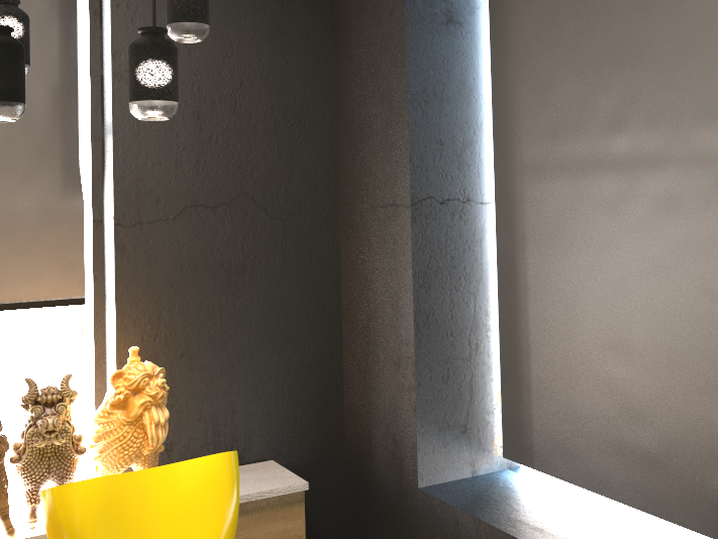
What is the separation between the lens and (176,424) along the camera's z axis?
4137 mm

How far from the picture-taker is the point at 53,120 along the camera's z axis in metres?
4.00

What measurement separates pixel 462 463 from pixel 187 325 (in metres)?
1.37

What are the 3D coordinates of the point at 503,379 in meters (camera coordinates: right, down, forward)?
(0.65, 0.49, 4.07)

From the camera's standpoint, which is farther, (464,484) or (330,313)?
(330,313)

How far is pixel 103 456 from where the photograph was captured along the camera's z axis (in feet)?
11.8

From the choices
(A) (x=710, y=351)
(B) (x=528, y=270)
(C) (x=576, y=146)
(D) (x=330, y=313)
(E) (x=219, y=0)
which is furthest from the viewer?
(D) (x=330, y=313)

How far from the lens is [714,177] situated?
2949 millimetres

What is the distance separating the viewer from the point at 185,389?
4.15 m

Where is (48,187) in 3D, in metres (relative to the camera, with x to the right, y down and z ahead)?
(-1.39, -0.37, 4.01)

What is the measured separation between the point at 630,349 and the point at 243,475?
1800 mm

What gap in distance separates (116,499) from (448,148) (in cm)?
198

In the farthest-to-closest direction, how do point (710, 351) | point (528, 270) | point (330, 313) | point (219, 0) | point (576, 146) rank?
point (330, 313) > point (219, 0) > point (528, 270) > point (576, 146) > point (710, 351)

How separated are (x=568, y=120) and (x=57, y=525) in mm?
2351

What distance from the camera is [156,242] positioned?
13.2ft

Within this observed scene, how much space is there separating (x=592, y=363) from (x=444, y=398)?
0.72 m

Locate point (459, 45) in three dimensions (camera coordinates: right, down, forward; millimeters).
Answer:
(456, -1006, 3938)

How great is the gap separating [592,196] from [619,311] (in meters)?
0.45

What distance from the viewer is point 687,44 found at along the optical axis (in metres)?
2.99

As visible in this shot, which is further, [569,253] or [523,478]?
[523,478]

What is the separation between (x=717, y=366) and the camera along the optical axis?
301 cm

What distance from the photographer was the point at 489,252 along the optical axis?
13.4 feet

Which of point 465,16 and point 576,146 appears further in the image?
point 465,16
